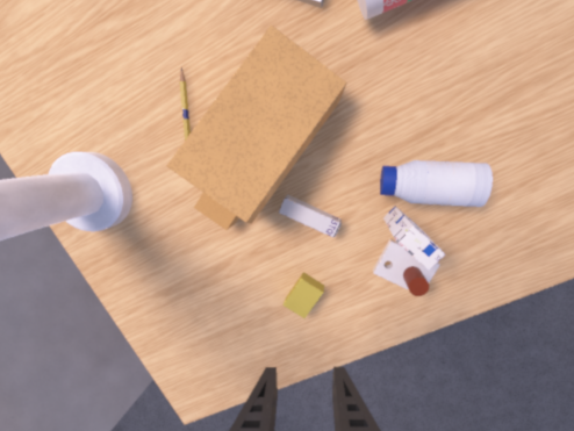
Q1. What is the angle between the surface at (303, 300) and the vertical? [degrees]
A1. 90°

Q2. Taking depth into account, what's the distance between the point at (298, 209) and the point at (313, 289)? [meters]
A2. 0.09 m

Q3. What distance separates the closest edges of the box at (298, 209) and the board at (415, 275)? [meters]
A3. 0.06 m

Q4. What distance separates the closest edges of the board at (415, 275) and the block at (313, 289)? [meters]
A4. 0.06 m

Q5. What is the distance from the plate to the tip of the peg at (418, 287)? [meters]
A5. 0.03 m

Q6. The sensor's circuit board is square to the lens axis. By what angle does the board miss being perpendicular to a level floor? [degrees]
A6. 75°

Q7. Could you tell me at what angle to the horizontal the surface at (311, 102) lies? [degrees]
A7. 17°

